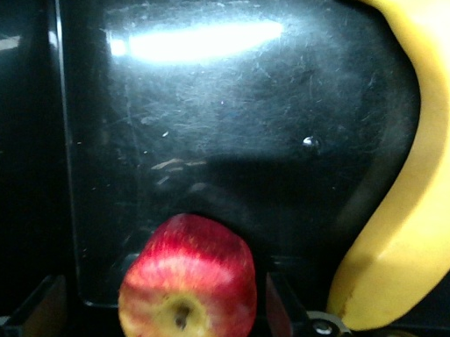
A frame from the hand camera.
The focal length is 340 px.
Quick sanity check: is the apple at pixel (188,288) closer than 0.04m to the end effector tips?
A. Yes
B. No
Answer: A
